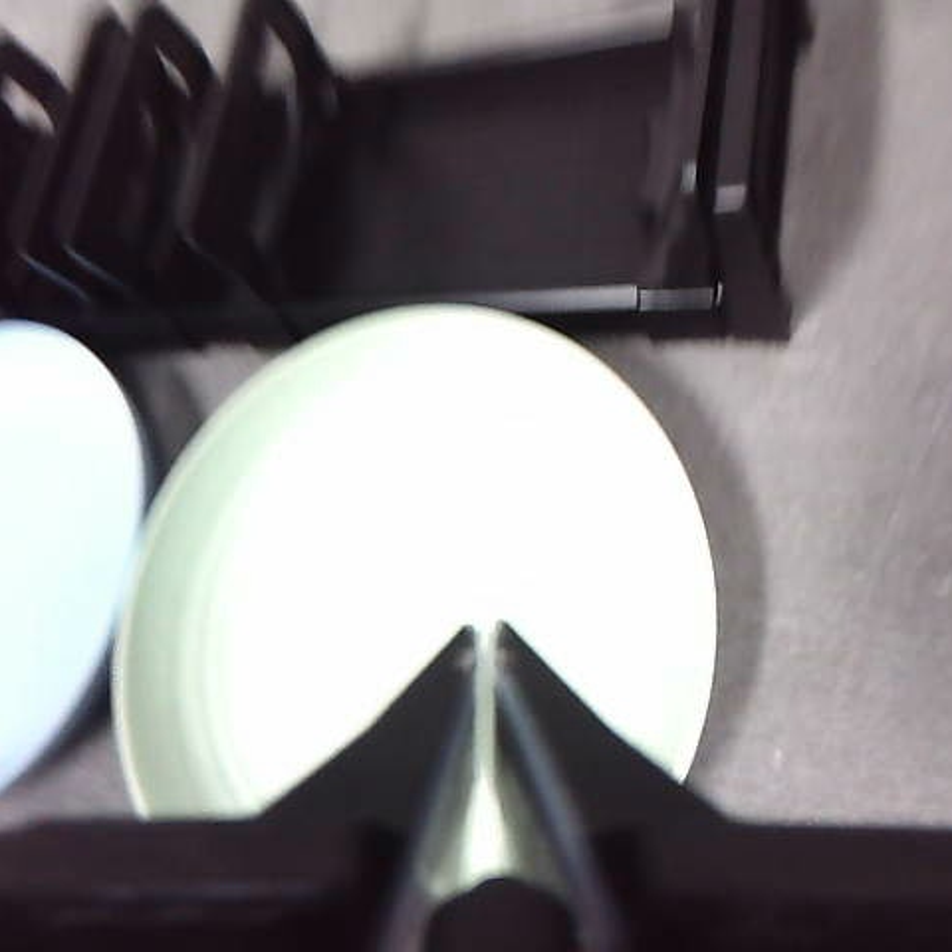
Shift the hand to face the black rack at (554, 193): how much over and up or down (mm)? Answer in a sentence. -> Lining up the fingers on the black rack at (554, 193) means moving them 24 millimetres right and 51 millimetres up.
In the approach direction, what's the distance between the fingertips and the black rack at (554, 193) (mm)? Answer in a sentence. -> In the gripper's forward direction, the gap from the tips to the black rack at (554, 193) measures 211 millimetres.
